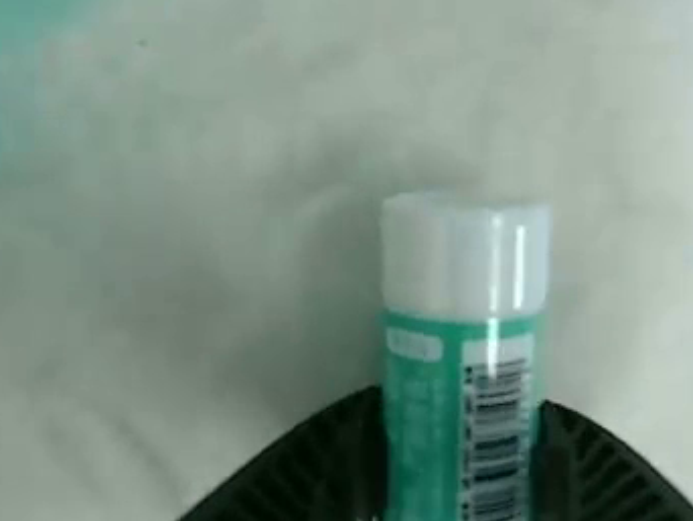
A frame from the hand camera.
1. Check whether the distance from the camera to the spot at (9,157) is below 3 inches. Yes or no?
No.
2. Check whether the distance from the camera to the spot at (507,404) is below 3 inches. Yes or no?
No.
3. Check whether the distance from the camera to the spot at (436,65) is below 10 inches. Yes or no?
Yes.
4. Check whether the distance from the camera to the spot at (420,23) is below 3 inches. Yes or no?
No.
